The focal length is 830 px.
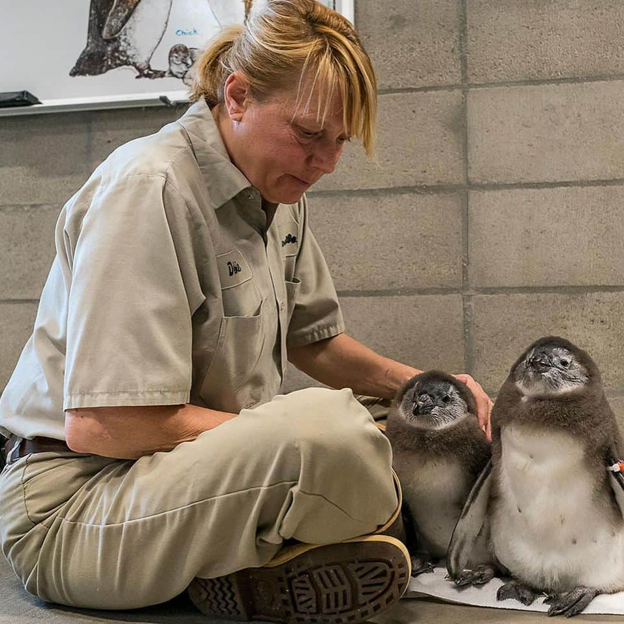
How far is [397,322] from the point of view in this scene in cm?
232

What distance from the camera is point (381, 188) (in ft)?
7.69

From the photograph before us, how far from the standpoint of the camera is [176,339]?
1334 millimetres

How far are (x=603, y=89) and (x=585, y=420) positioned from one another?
1128 millimetres

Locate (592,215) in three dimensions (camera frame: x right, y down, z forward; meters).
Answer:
(0.75, -0.26, 2.23)

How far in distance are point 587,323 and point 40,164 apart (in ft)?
5.43

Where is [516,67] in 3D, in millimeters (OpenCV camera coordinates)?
(558, -666, 2264)

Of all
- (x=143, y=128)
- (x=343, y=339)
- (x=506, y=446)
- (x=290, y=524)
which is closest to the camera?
(x=290, y=524)

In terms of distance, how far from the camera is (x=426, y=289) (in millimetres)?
2304

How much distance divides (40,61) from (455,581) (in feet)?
6.20

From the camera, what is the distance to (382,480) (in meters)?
1.28

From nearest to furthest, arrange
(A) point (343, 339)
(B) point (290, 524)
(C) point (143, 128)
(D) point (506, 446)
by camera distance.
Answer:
(B) point (290, 524), (D) point (506, 446), (A) point (343, 339), (C) point (143, 128)

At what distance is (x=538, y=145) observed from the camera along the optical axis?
2.25 meters

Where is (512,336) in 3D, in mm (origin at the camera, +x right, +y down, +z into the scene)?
(548, 67, 2262)

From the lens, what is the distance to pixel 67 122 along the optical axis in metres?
2.49

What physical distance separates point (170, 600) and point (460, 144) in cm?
143

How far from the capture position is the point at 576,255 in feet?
7.32

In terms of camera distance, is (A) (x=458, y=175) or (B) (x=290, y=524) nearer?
(B) (x=290, y=524)

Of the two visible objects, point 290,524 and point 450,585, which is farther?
point 450,585

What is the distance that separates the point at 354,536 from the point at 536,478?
15.0 inches

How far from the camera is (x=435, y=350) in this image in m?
2.30

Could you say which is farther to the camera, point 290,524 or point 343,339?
point 343,339

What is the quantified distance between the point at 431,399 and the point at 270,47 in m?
0.72
